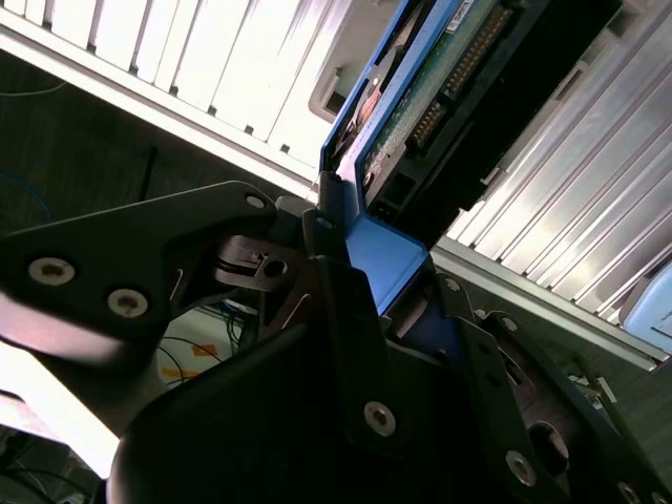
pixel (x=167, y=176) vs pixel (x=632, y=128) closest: Pixel (x=632, y=128).
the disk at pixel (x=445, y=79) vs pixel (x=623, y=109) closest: The disk at pixel (x=445, y=79).
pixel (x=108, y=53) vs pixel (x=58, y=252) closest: Pixel (x=58, y=252).
